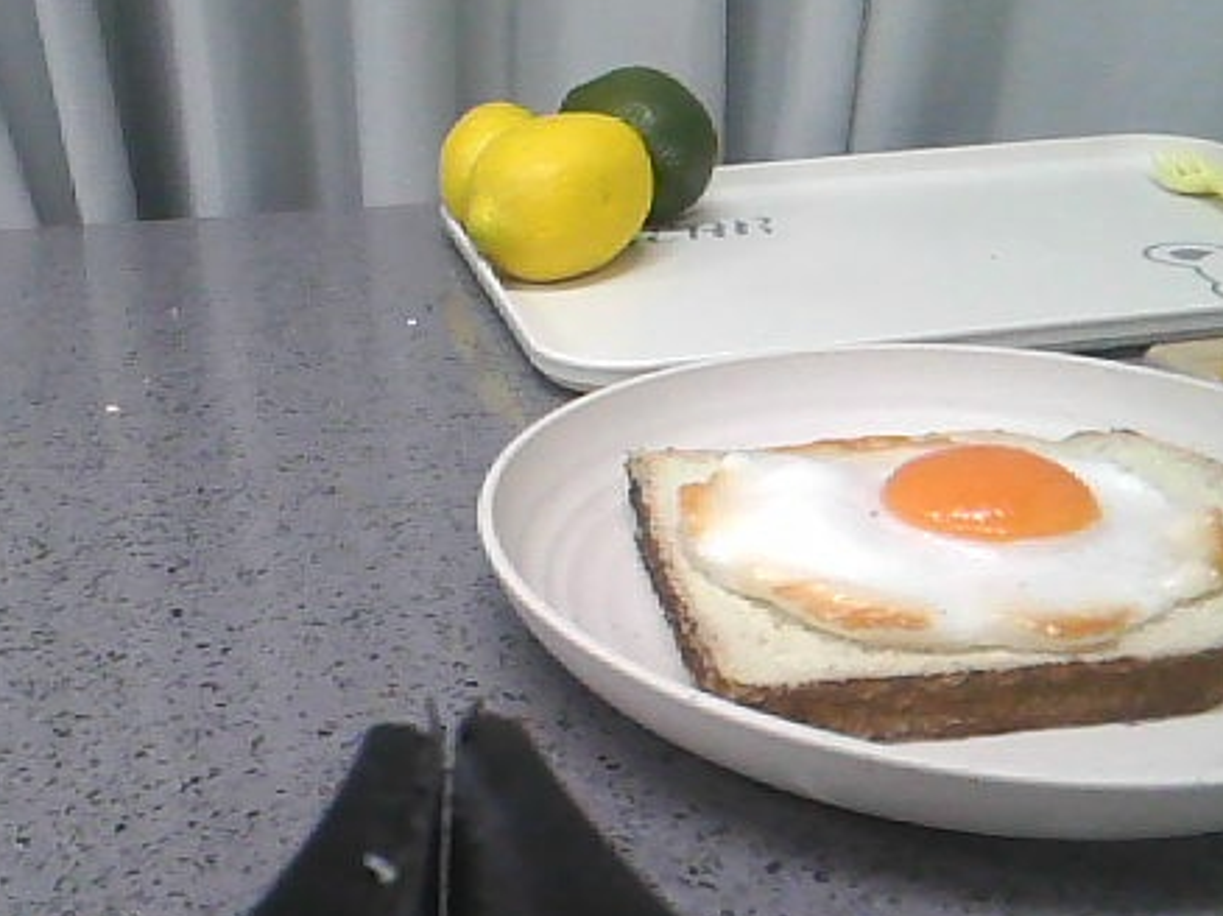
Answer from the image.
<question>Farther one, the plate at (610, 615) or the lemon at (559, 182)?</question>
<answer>the lemon</answer>
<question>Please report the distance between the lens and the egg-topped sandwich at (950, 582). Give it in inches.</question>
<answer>~10.3 in</answer>
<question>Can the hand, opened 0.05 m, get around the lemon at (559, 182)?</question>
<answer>no</answer>
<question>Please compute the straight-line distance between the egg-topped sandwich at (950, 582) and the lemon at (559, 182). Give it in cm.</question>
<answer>~28.6 cm</answer>
